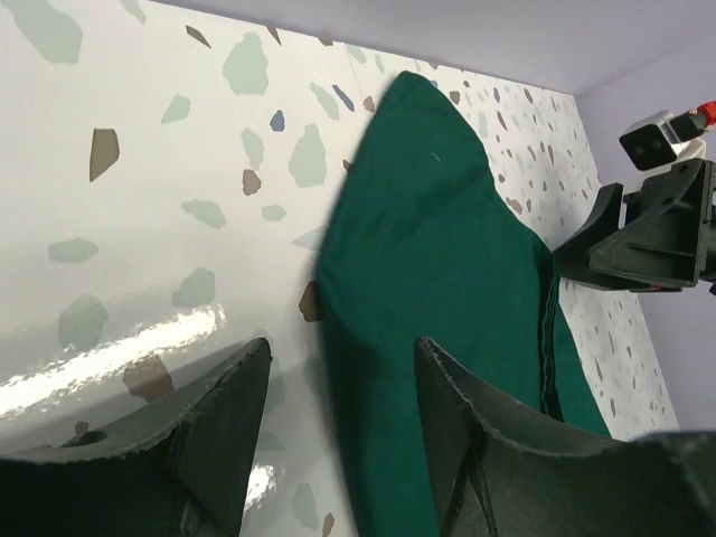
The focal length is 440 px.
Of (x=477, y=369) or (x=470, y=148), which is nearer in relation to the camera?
(x=477, y=369)

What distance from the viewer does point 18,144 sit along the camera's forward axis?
0.112m

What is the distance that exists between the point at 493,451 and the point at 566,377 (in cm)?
31.9

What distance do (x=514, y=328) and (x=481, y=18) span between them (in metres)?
0.203

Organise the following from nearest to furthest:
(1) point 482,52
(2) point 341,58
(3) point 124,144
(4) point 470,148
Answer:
(3) point 124,144 → (2) point 341,58 → (4) point 470,148 → (1) point 482,52

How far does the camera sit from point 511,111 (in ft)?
1.342

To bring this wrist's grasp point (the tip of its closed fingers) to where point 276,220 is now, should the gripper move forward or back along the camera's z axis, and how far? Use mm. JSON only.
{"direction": "forward", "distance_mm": 22}

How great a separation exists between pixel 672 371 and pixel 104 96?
795 millimetres

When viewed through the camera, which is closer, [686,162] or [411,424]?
[411,424]

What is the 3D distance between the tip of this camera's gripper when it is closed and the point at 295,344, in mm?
24

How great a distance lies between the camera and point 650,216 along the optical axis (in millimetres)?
324

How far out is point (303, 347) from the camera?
167mm

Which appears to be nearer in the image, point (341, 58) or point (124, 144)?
point (124, 144)

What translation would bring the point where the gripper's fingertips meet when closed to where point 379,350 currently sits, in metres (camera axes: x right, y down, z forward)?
(0.015, 0.010, 0.043)

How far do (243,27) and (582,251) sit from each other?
1.059 feet

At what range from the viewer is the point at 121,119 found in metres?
0.134

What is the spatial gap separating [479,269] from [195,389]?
0.211m

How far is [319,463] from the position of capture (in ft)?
0.524

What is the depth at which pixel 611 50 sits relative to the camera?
1.508 ft

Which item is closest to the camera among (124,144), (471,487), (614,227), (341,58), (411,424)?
(471,487)

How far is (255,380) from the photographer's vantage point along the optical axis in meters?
0.130

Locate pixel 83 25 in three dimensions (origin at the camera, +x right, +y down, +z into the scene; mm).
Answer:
(-86, -75, 131)

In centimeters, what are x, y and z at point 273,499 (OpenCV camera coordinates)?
(-3.0, 7.5, 14.3)

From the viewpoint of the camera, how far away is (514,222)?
0.331 m

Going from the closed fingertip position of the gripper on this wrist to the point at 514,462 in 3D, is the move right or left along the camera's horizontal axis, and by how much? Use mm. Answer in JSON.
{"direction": "right", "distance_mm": 28}

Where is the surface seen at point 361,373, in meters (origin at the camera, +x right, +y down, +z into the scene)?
(-0.001, 0.042, 0.180)

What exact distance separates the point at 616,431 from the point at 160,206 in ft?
1.518
